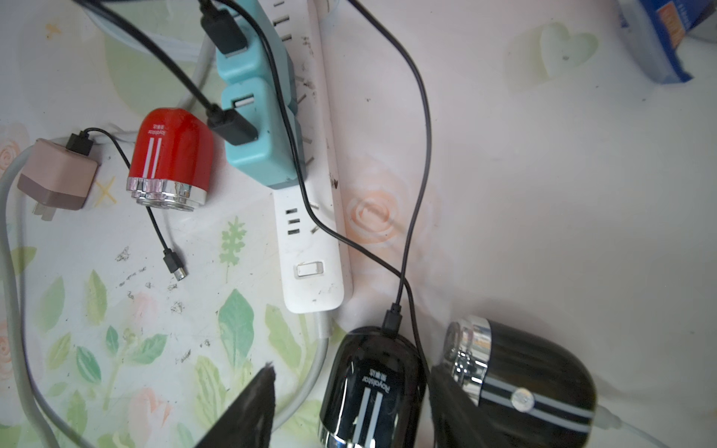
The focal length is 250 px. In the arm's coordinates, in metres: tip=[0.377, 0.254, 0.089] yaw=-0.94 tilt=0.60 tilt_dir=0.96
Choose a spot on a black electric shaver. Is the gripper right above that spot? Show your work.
Black electric shaver: pixel (373, 392)
Spot straight below the gripper: (372, 337)
Gap right in the image ≈ 0.002 m
Gap up in the image ≈ -0.026 m
Image right, in the arm's axes = (cos(yaw), sin(yaw)) = (cos(-0.94), sin(-0.94)) = (0.590, -0.808)
Image up, in the arm's axes = (-sin(yaw), cos(yaw)) = (0.808, 0.590)
Move = gap right · image right + gap up · image up = 0.002 · (0.590, -0.808) + (-0.026) · (0.808, 0.590) = (-0.020, -0.017) m
New position = tip + move = (0.377, 0.254) + (-0.020, -0.017) = (0.357, 0.237) m
Length of the move = √((-0.020)² + (-0.017)²) = 0.026 m
Lined up (within 0.02 m)? 0.026 ≥ 0.02, so no
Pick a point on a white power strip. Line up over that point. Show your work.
White power strip: pixel (310, 252)
Spot straight below the gripper: (372, 337)
Gap right in the image ≈ -0.039 m
Gap up in the image ≈ 0.046 m
Image right, in the arm's axes = (cos(yaw), sin(yaw)) = (cos(-0.94), sin(-0.94)) = (0.590, -0.808)
Image up, in the arm's axes = (-sin(yaw), cos(yaw)) = (0.808, 0.590)
Move = gap right · image right + gap up · image up = -0.039 · (0.590, -0.808) + 0.046 · (0.808, 0.590) = (0.014, 0.059) m
New position = tip + move = (0.377, 0.254) + (0.014, 0.059) = (0.391, 0.313) m
Length of the move = √(0.014² + 0.059²) = 0.061 m
Lined up before the move (within 0.02 m)? 0.061 ≥ 0.02, so no
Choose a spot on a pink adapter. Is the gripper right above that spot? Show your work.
Pink adapter: pixel (57, 178)
Spot straight below the gripper: (372, 337)
Gap right in the image ≈ -0.273 m
Gap up in the image ≈ 0.106 m
Image right, in the arm's axes = (cos(yaw), sin(yaw)) = (cos(-0.94), sin(-0.94)) = (0.590, -0.808)
Image up, in the arm's axes = (-sin(yaw), cos(yaw)) = (0.808, 0.590)
Move = gap right · image right + gap up · image up = -0.273 · (0.590, -0.808) + 0.106 · (0.808, 0.590) = (-0.075, 0.283) m
New position = tip + move = (0.377, 0.254) + (-0.075, 0.283) = (0.302, 0.537) m
Length of the move = √((-0.075)² + 0.283²) = 0.293 m
Lined up (within 0.02 m)? 0.293 ≥ 0.02, so no
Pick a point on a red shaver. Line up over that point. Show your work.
Red shaver: pixel (170, 154)
Spot straight below the gripper: (372, 337)
Gap right in the image ≈ -0.145 m
Gap up in the image ≈ 0.111 m
Image right, in the arm's axes = (cos(yaw), sin(yaw)) = (cos(-0.94), sin(-0.94)) = (0.590, -0.808)
Image up, in the arm's axes = (-sin(yaw), cos(yaw)) = (0.808, 0.590)
Move = gap right · image right + gap up · image up = -0.145 · (0.590, -0.808) + 0.111 · (0.808, 0.590) = (0.004, 0.183) m
New position = tip + move = (0.377, 0.254) + (0.004, 0.183) = (0.381, 0.437) m
Length of the move = √(0.004² + 0.183²) = 0.183 m
Lined up before the move (within 0.02 m)? 0.183 ≥ 0.02, so no
